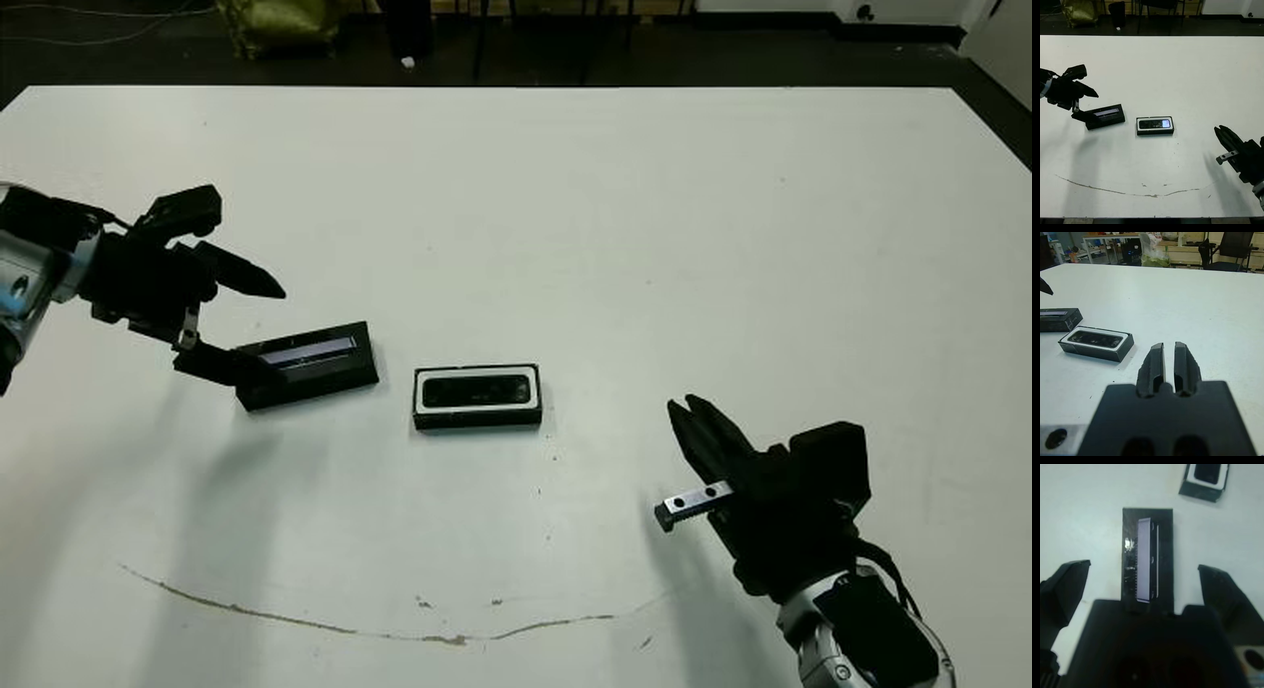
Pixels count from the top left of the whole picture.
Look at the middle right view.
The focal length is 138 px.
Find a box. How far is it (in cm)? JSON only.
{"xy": [1116, 354], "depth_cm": 20.1}
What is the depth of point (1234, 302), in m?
0.358
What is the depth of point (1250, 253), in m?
1.880
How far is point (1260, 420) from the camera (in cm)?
14.7
